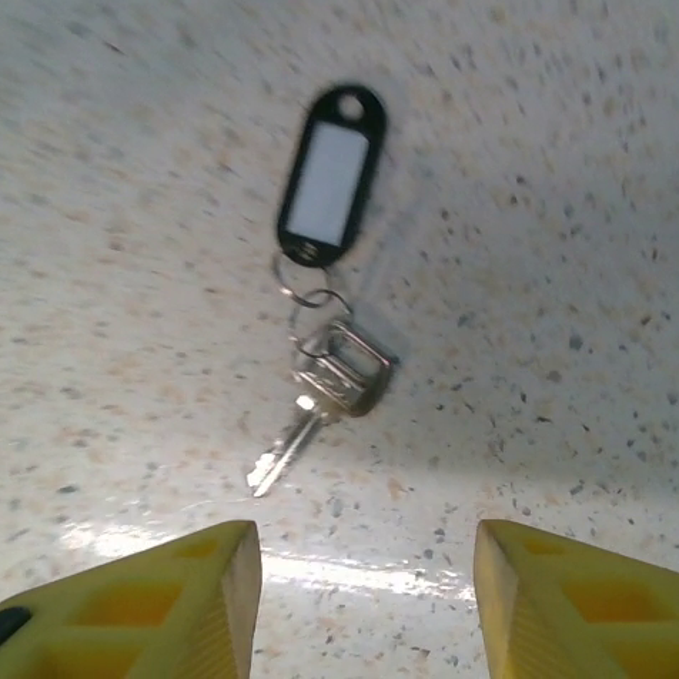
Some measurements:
* **the keys at pixel (x=325, y=387) left/right from fingers:** 1.1 centimeters left
* **horizontal and vertical end effector correction for the black tag at pixel (x=328, y=180):** 1.0 centimeters left, 4.5 centimeters up
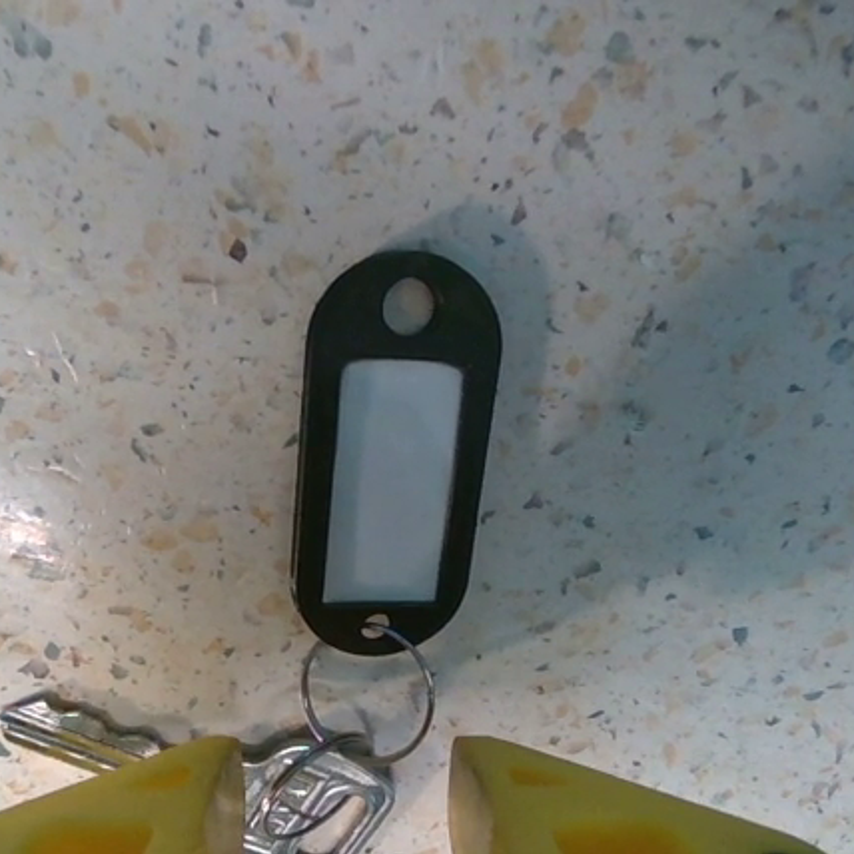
* **the black oval tag at pixel (x=398, y=469) left/right from fingers:** 0.6 centimeters right
* **horizontal and vertical end effector correction for the keys at pixel (x=304, y=795):** 0.6 centimeters left, 1.5 centimeters down
